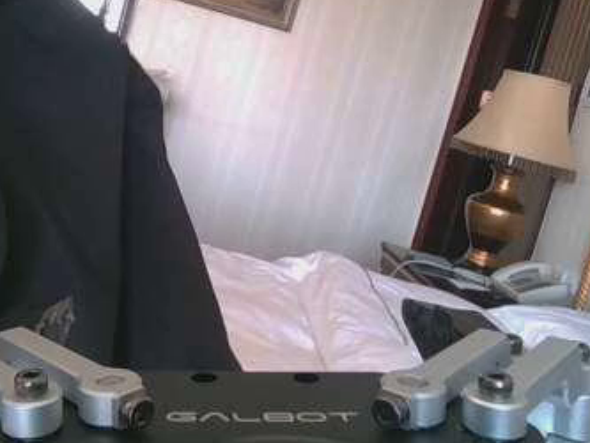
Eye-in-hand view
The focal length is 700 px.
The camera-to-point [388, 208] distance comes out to 13.0 ft.
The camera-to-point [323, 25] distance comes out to 12.2 ft.
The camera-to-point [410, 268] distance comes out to 7.9 ft.
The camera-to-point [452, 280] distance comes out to 7.7 ft.
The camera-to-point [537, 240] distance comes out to 9.1 ft.
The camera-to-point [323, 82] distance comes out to 12.4 ft.
